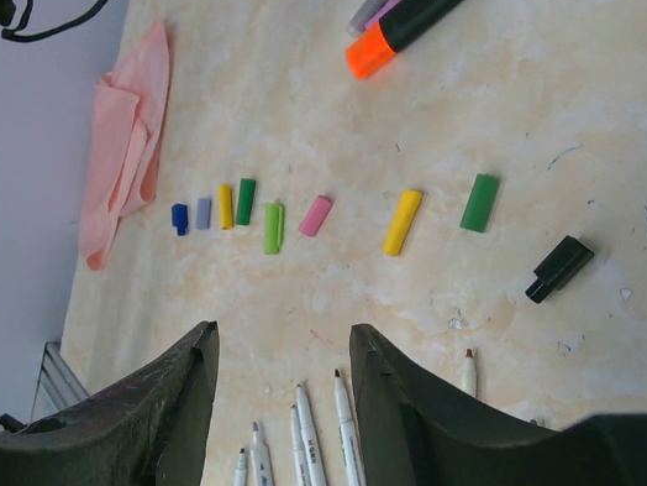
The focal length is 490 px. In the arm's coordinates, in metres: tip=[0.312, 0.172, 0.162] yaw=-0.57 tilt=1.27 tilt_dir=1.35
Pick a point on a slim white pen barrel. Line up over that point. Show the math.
Slim white pen barrel: pixel (240, 481)
Spot straight below the gripper: (503, 351)
Gap right in the picture ≈ -0.224 m
Gap up in the picture ≈ -0.093 m
Picture right, in the arm's axes = (cos(yaw), sin(yaw)) = (cos(-0.57), sin(-0.57)) = (0.842, -0.540)
Picture up, in the arm's axes = (-sin(yaw), cos(yaw)) = (0.540, 0.842)
Move = gap right · picture right + gap up · picture up = -0.224 · (0.842, -0.540) + (-0.093) · (0.540, 0.842) = (-0.239, 0.043) m
New position = tip + move = (0.312, 0.172) + (-0.239, 0.043) = (0.073, 0.215) m
Distance to move = √((-0.239)² + 0.043²) = 0.243 m
Lined up already (within 0.02 m)? 0.243 ≥ 0.02, so no
